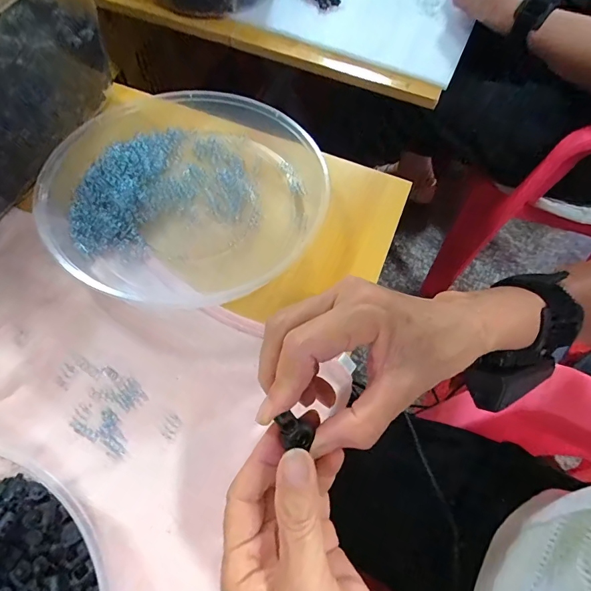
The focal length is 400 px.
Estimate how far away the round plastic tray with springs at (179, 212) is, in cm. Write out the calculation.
Endpoints: (34, 199), (328, 199)
Physical size ≈ 25.9 cm
Apparent size = 328 - 34 = 294 px
Depth = focal length · physical size / apparent size = 400 · 25.9 / 294 = 35.2 cm
